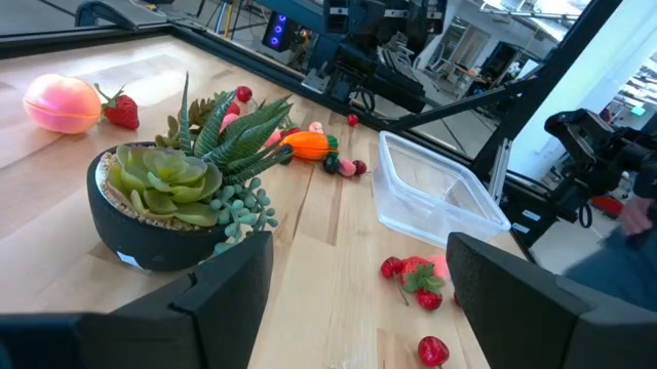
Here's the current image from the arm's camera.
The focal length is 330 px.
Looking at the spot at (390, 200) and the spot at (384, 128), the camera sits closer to the spot at (390, 200).
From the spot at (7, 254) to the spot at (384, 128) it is 608 mm.
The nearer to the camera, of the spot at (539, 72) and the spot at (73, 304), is the spot at (73, 304).
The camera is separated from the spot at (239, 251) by 87 mm.
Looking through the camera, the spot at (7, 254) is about 195 mm away.
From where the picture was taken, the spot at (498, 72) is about 3320 mm away.
